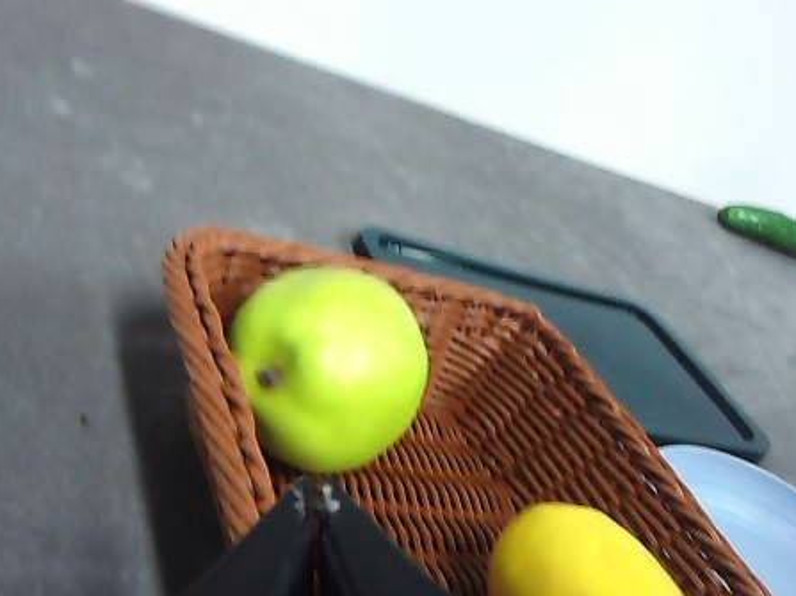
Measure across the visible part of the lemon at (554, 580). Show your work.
Actual span ≈ 5.7 cm
Endpoints: (487, 580), (674, 580)
Apparent span = 674 - 487 = 187 px
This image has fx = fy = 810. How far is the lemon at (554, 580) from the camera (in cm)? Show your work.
Distance = focal length * actual span / apparent span = 810 * 5.7 / 187 = 24.7 cm
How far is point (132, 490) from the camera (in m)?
0.276
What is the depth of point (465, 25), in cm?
84.1
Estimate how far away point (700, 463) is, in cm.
43.4
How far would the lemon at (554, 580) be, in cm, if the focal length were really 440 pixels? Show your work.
Distance = focal length * actual span / apparent span = 440 * 5.7 / 187 = 13.4 cm
